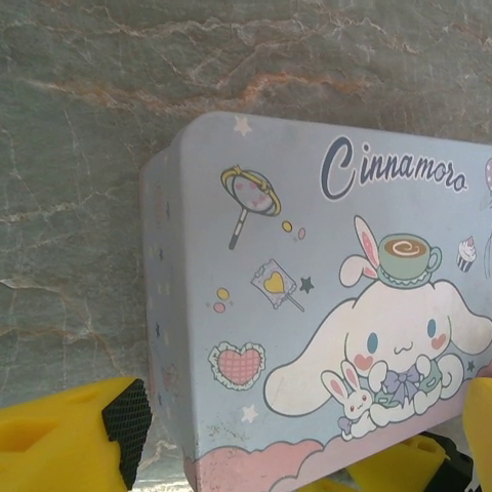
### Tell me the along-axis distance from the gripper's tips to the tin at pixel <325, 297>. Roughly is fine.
5 centimetres.

